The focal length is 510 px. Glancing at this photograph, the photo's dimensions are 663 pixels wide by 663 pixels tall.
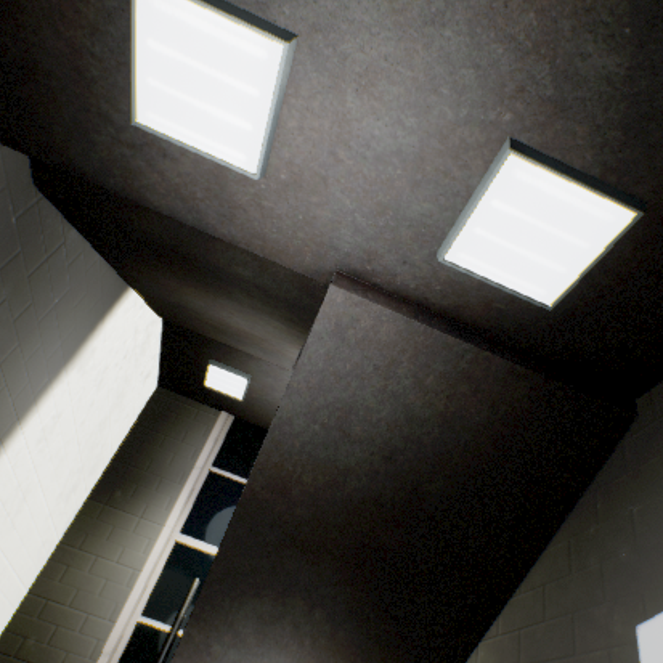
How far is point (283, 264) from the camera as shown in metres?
2.31

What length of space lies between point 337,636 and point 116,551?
3501mm

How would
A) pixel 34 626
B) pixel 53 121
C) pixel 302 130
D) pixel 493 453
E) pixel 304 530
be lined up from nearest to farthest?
pixel 302 130 < pixel 53 121 < pixel 493 453 < pixel 304 530 < pixel 34 626

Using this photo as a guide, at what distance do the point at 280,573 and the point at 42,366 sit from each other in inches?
81.1

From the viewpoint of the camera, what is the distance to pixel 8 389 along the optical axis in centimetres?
311

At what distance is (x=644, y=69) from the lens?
1.45m

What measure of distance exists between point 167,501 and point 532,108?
554cm

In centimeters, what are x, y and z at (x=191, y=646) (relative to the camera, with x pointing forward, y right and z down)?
(285, -78, 178)

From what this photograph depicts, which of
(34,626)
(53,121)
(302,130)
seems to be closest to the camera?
(302,130)

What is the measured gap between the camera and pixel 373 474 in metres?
2.44

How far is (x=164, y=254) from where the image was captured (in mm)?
2879

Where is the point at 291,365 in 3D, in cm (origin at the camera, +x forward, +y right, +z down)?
(512, -39, 34)

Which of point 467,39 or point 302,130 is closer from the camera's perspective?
point 467,39

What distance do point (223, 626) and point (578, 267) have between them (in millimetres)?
2568

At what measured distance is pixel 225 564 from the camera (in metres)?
2.66

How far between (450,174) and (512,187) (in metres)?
0.22

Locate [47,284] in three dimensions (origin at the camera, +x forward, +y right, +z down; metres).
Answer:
(3.07, -1.65, -0.26)

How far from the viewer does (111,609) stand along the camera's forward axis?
5012 mm

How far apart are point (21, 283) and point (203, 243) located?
1065mm

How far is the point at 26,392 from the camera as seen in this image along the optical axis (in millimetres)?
3335

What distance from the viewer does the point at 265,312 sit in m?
3.27

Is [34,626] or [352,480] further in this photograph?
[34,626]

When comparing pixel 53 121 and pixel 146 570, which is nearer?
pixel 53 121
